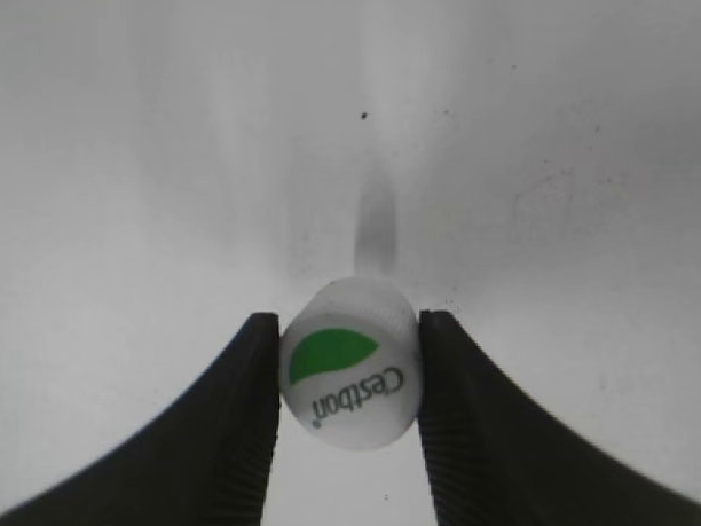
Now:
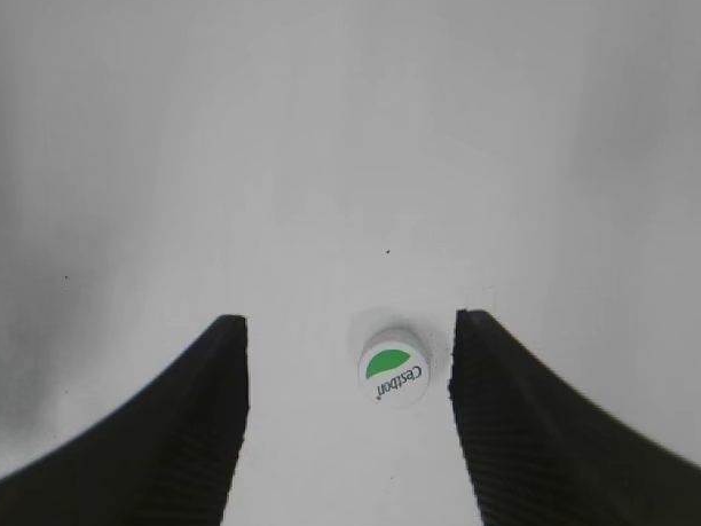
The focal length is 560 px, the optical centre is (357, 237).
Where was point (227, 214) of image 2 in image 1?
[46, 70]
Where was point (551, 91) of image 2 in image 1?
out of view
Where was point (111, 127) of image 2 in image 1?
out of view
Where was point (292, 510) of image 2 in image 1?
out of view
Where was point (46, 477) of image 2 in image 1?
on the gripper
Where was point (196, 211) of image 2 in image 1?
out of view
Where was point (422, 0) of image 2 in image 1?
out of view
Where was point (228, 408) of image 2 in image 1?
on the gripper
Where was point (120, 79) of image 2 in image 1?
out of view
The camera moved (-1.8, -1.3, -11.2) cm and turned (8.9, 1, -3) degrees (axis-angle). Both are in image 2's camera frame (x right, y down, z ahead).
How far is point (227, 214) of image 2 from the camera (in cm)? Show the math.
Same point in image 1: (46, 70)
Lens distortion: small
Without the rotation = (46, 70) rotated by (-8.9, -1, 3) degrees = (51, 144)
Disparity in x = 51 - 227 = -176 px
Pixels from centre = 51 - 357 = -306 px
Depth = (focal length × move right - pixels from centre × move ahead) / disparity = (560 × (-1.8) - (-306) × (-11.2)) / (-176) = (-1008 - 3427.2) / (-176) = -4435.2 / (-176) = 25.2 cm
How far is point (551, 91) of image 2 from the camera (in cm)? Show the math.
Same point in image 1: out of view, so can't triangulate
Depth ≈ 22.4 cm
